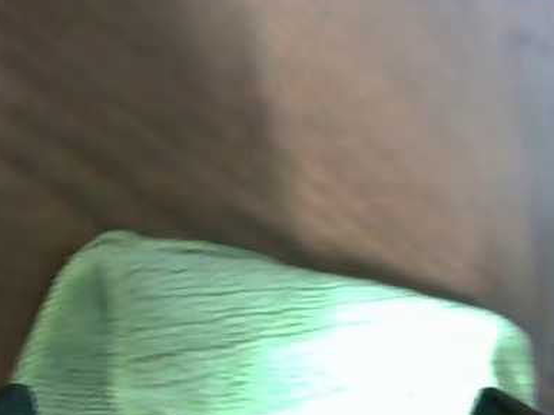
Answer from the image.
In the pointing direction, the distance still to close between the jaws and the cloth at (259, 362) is 64 mm.
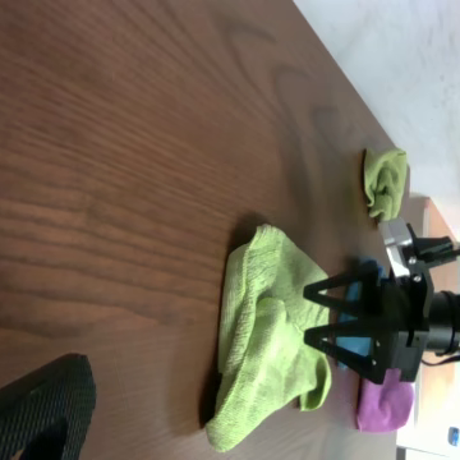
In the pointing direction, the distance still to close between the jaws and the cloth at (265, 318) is 222 mm.
